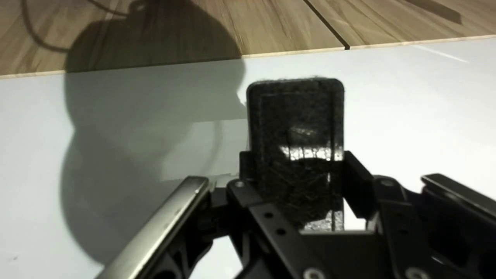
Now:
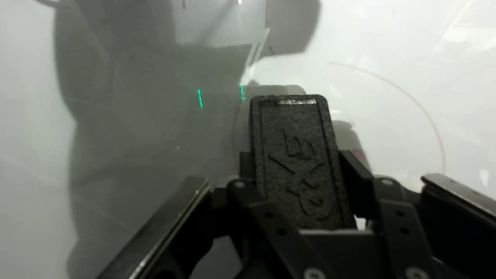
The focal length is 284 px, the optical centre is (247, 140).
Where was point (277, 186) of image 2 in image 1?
moved
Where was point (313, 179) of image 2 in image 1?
moved
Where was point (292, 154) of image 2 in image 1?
moved
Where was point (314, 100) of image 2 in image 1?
moved
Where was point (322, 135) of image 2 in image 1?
moved
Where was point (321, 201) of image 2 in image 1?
moved
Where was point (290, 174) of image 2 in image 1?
moved
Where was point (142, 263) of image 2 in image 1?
on the gripper
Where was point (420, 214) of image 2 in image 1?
on the gripper
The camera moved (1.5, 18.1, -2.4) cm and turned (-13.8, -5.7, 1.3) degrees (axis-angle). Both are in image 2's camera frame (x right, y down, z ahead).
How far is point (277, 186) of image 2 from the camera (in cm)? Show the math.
In image 1: it moved, so can't triangulate
Estimated depth ≈ 14.6 cm
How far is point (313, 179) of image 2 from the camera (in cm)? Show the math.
In image 1: it moved, so can't triangulate
Estimated depth ≈ 14.9 cm
